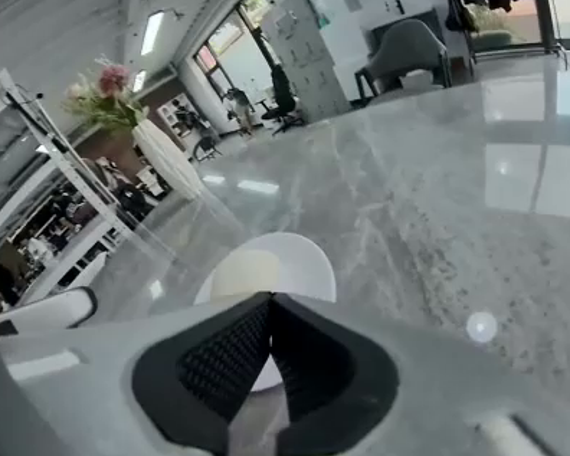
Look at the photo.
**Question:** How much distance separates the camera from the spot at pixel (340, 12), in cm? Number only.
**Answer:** 172.7

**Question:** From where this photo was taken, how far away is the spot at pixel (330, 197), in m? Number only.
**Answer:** 0.261

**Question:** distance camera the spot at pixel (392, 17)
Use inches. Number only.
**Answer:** 65.1

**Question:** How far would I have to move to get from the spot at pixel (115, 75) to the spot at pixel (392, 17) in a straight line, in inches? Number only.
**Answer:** 116.2

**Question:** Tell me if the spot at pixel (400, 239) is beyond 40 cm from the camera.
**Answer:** no

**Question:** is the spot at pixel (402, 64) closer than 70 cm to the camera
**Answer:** no

